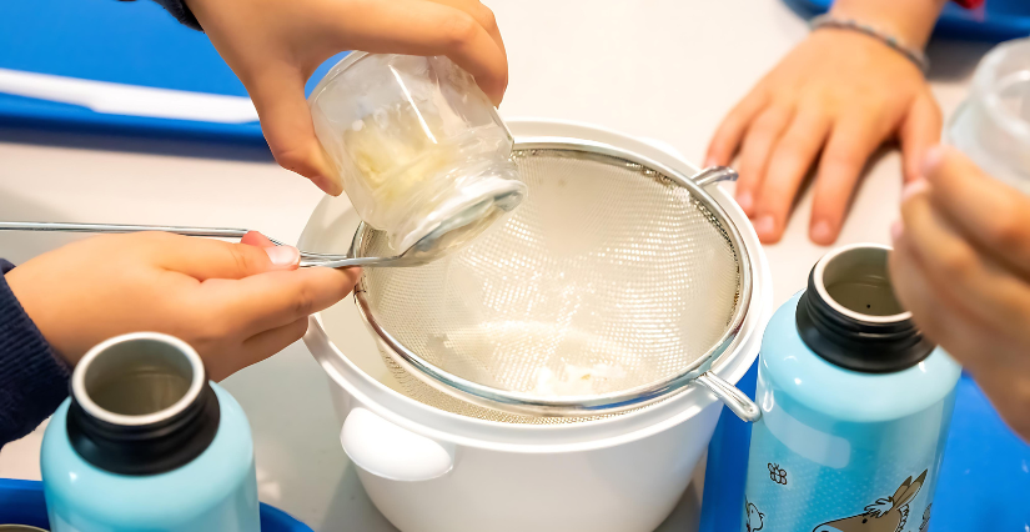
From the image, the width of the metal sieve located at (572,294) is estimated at 7.0 in.
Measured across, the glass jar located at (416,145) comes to 2.6 in.
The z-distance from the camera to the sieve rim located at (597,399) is 16.4 in.
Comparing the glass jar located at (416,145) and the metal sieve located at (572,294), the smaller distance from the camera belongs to the glass jar.
